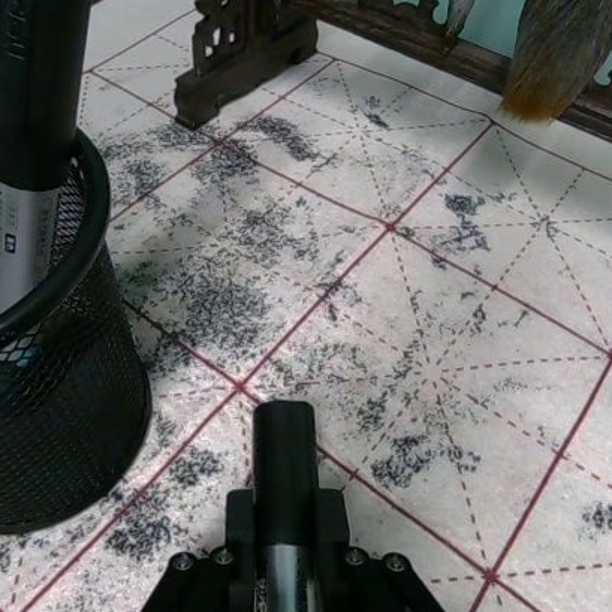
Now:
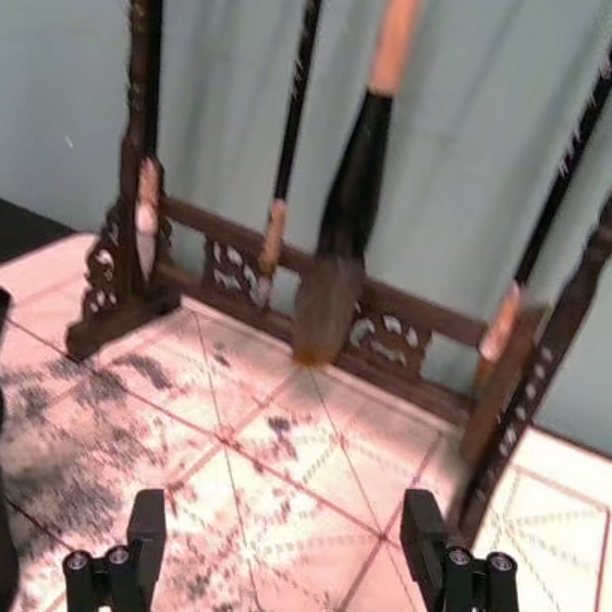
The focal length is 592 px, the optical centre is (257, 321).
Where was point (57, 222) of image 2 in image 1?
out of view
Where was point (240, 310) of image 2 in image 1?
[414, 41]
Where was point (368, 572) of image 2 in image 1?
[596, 401]
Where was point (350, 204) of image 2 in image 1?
out of view
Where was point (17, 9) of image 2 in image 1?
out of view
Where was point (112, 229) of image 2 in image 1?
out of view
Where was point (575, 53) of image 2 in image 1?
out of view
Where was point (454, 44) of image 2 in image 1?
out of view
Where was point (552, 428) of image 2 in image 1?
out of view
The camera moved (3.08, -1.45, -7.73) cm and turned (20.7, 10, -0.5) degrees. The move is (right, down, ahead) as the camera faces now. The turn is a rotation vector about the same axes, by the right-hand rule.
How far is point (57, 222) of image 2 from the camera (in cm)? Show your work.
Match in image 1: out of view, so can't triangulate
Estimated depth ≈ 55.1 cm
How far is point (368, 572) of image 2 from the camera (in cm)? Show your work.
Match in image 1: (596, 401)
Lens distortion: small
With the camera's turn undone = (596, 401) rotated by (-20.7, -10, 0.5) degrees = (499, 626)
Shift in x = 499 − 368 = 131 px
Pixels from centre = 499 − 257 = 242 px
Depth = (focal length × move right − pixels from centre × move ahead) / shift = (592 × 3.08 − 242 × (-7.73)) / 131 = (1823.36 − (-1870.66)) / 131 = 3694.02 / 131 = 28.2 cm
